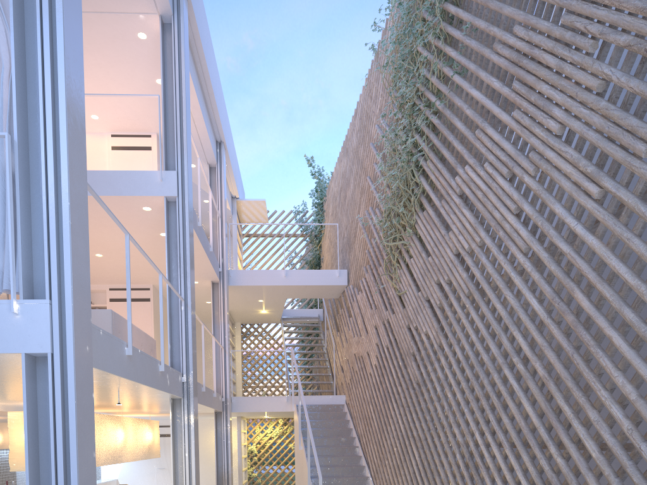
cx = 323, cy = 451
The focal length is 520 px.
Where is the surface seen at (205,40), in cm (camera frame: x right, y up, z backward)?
(-93, 324, -410)

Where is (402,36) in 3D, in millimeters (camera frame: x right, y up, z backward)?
(540, 2823, -3539)

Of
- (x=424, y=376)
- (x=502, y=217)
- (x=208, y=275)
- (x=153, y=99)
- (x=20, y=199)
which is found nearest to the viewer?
(x=20, y=199)

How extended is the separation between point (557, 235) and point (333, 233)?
4942mm

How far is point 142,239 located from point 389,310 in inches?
81.1

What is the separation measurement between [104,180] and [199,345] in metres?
3.81

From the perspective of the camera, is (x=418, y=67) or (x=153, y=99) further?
(x=153, y=99)

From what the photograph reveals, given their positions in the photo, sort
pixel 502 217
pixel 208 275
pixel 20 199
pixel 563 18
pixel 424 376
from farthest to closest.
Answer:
pixel 208 275 > pixel 424 376 > pixel 502 217 > pixel 563 18 > pixel 20 199

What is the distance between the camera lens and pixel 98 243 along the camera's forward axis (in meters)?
4.22

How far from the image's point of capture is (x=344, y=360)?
5579mm

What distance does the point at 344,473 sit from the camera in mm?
4601

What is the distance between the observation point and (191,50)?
4028 millimetres

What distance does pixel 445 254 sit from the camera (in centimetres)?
283

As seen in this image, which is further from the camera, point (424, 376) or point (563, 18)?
point (424, 376)

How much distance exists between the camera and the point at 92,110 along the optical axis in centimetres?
437

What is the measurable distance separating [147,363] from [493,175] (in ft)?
6.08

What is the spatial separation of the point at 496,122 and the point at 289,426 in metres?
5.40

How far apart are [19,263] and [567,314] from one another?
1798 mm

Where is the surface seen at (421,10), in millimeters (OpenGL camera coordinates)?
(582, 2630, -3098)

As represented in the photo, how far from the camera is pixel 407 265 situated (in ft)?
11.9

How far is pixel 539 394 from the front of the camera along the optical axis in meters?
1.98

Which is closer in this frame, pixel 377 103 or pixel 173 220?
pixel 173 220

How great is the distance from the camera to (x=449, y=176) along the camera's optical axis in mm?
2761
